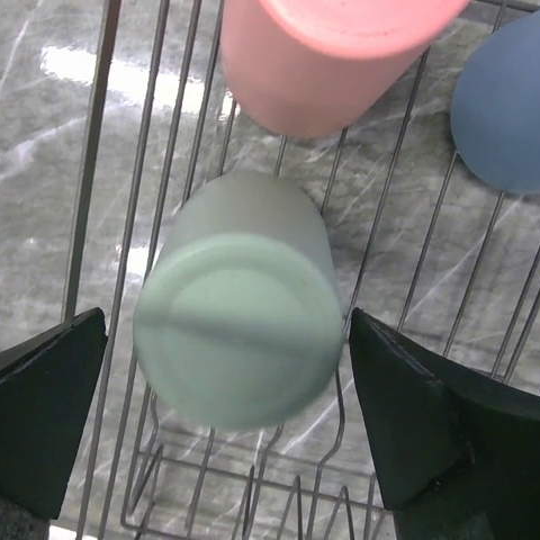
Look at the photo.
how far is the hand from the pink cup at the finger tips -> 8 cm
